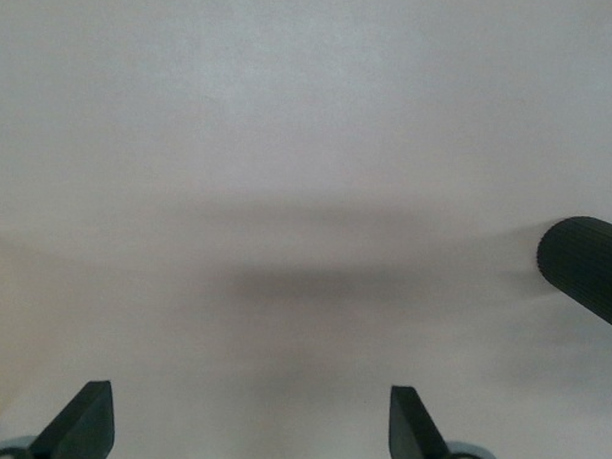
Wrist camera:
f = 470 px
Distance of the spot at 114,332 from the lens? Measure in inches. Depth: 23.5 inches.
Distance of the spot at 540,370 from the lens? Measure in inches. Depth: 24.6 inches.
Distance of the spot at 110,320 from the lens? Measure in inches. Depth: 23.4 inches.
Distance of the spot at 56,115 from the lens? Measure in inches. Depth: 21.0 inches.
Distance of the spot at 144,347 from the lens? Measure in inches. Depth: 23.8 inches.
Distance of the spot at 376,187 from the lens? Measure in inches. Depth: 22.2 inches.
